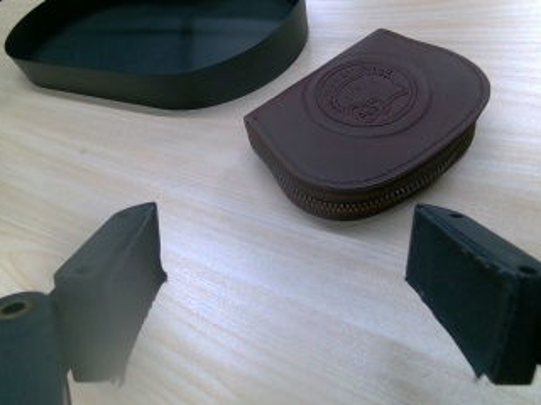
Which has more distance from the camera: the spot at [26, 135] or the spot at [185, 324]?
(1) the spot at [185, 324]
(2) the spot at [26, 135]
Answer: 2
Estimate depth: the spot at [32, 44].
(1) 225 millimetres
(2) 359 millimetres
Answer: 2
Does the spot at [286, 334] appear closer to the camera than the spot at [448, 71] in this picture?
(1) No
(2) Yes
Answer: 2
